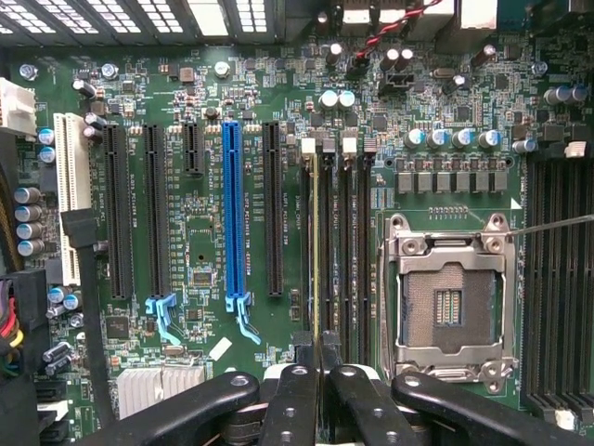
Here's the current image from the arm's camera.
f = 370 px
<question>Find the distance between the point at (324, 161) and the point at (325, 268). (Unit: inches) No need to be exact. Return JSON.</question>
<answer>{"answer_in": 2}</answer>
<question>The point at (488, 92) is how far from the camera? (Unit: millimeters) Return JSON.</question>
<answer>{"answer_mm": 198}</answer>
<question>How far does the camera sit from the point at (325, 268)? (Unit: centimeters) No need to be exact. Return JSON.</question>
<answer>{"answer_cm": 20}</answer>
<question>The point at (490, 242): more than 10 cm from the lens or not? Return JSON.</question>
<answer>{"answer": true}</answer>
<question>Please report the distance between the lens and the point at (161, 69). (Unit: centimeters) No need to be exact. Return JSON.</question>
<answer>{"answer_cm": 19}</answer>
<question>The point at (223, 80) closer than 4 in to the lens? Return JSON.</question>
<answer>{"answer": false}</answer>
